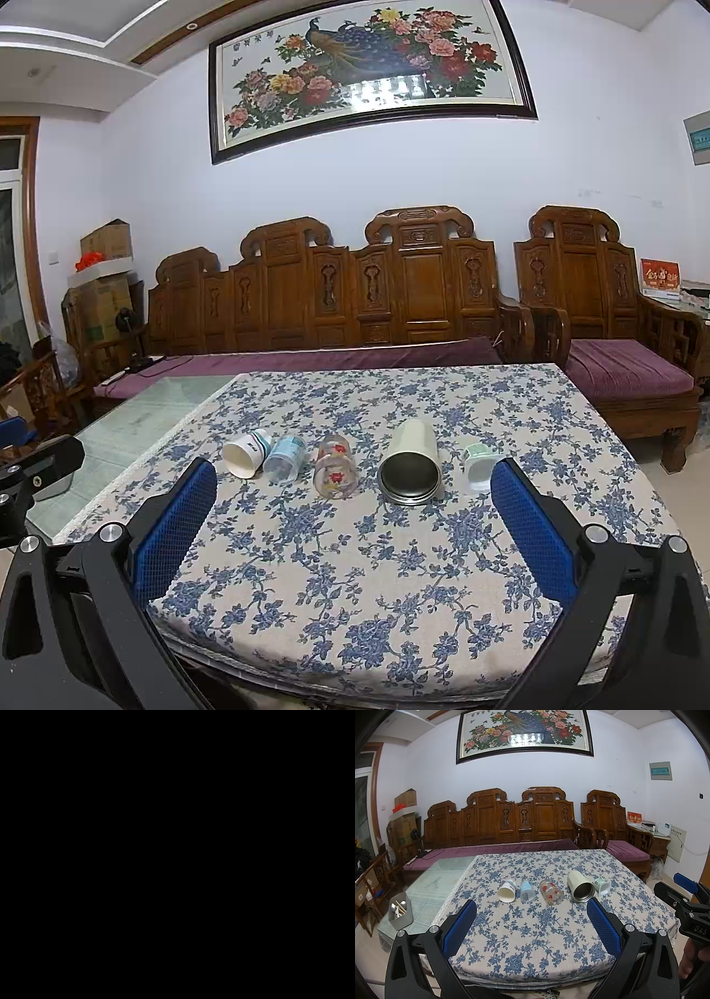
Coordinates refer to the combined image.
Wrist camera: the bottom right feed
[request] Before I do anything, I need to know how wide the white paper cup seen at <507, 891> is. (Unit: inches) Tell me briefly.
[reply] The white paper cup seen at <507, 891>: about 2.7 in.
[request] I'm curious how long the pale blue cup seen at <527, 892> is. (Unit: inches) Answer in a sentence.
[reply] My estimate is 3.3 in.
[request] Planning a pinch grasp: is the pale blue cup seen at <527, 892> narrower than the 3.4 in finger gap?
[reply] Yep
